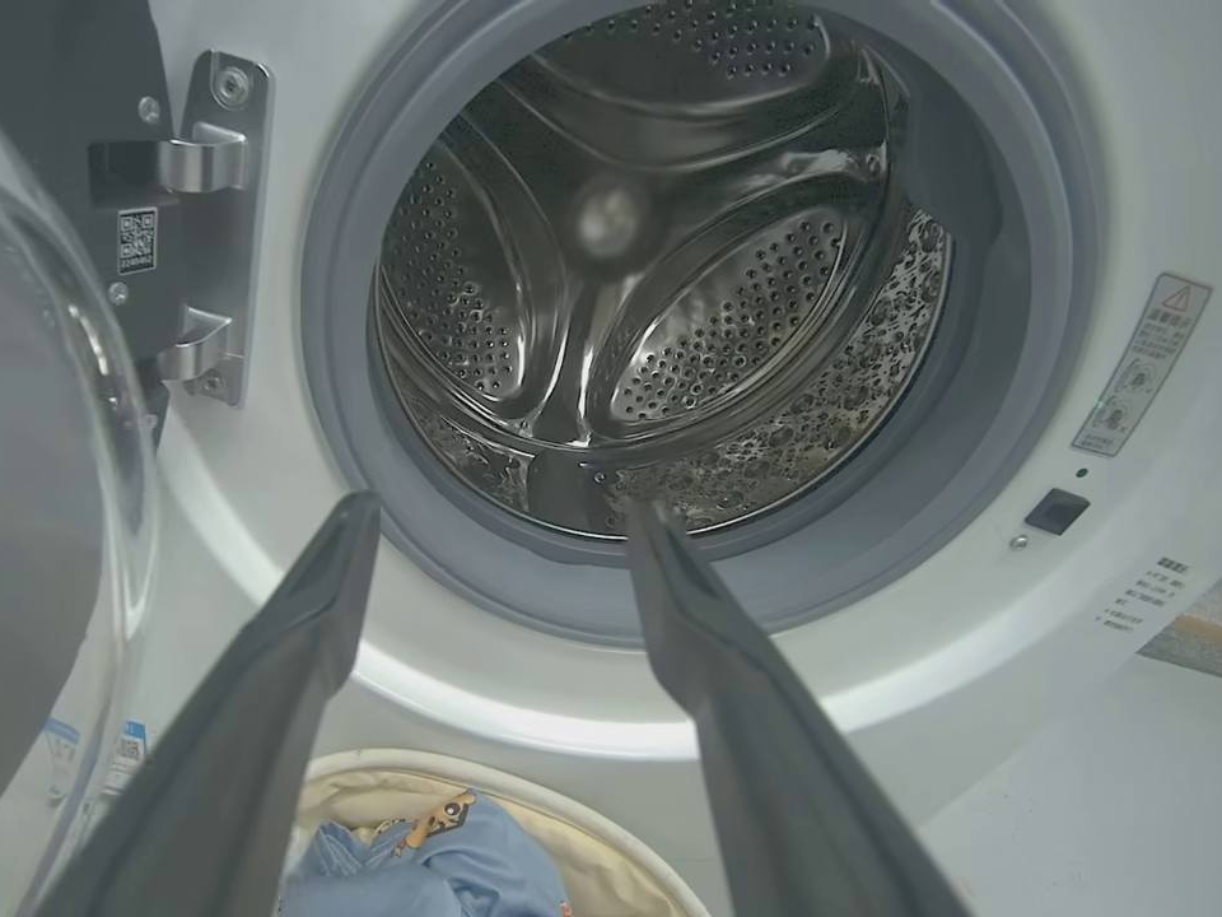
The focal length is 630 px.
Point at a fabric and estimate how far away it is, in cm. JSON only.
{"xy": [452, 864], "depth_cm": 34.8}
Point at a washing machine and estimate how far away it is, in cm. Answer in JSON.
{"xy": [848, 275], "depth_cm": 61.2}
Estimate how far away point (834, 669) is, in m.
0.376
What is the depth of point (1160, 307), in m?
0.250
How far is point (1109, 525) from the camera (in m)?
0.305
